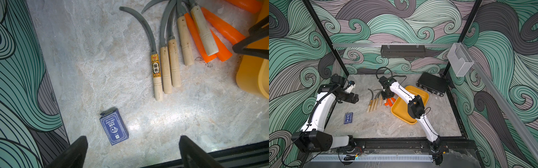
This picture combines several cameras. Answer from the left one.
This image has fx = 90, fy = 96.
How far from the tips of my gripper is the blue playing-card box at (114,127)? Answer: 21.8 cm
